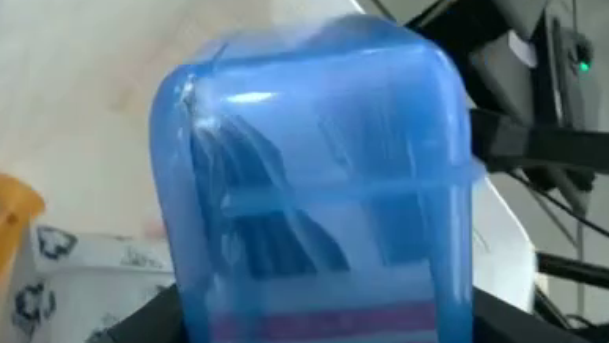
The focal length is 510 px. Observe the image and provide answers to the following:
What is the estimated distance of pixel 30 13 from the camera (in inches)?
9.28

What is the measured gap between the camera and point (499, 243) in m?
0.34

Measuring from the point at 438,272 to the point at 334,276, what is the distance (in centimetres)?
1.5

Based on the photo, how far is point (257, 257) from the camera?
0.07 metres

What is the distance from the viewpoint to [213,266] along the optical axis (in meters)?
0.07

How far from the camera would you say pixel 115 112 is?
0.44 meters

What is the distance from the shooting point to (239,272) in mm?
70

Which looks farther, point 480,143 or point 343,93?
point 480,143

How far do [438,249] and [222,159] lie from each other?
0.105 feet

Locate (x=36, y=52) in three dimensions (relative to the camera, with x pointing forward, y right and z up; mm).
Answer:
(270, -144, 64)

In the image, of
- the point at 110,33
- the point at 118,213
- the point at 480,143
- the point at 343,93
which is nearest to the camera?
the point at 343,93

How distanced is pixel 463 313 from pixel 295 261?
0.086 feet

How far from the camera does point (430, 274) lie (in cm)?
7.2

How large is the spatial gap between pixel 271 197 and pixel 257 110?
12 mm

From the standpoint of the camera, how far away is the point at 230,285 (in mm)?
70

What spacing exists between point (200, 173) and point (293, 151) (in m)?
0.01

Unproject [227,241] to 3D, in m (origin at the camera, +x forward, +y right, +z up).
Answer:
(0.069, -0.011, -0.010)

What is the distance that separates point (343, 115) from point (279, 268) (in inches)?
0.89

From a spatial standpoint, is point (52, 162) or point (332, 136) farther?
point (52, 162)

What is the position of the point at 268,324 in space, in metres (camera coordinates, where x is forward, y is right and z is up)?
(0.072, -0.005, -0.022)

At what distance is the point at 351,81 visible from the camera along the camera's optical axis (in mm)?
66

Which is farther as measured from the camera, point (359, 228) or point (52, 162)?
point (52, 162)

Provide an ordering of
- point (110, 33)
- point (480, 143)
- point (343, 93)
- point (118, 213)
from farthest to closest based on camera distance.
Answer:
1. point (480, 143)
2. point (118, 213)
3. point (110, 33)
4. point (343, 93)
